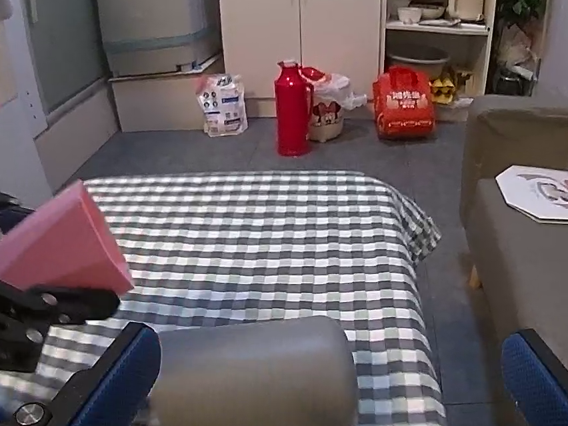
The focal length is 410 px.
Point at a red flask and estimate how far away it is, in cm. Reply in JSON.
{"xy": [294, 93], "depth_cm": 142.3}
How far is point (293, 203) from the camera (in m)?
0.41
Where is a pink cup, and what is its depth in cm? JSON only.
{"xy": [65, 247], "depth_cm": 16.4}
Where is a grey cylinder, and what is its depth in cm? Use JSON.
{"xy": [268, 383], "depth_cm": 18.1}
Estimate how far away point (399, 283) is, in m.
0.32
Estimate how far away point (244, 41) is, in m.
1.66
